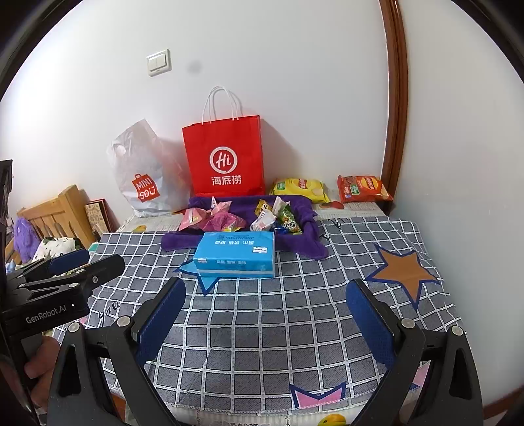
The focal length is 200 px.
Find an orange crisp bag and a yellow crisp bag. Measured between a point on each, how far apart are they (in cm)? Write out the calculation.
Orange crisp bag: at (353, 188), depth ≈ 63.5 cm
Yellow crisp bag: at (308, 188), depth ≈ 64.2 cm
Difference across the image ≈ 16.0 cm
Depth difference = 64.2 - 63.5 = 0.7 cm
Straight-line distance = √(difference across the image² + depth difference²) = √(16.0² + 0.7²) = 16.0 cm
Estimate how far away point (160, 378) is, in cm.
21.1
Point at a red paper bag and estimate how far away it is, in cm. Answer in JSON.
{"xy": [224, 150], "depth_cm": 55.4}
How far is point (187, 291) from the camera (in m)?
0.365
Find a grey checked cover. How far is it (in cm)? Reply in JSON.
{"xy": [233, 351], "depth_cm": 26.2}
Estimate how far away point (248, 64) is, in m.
0.480
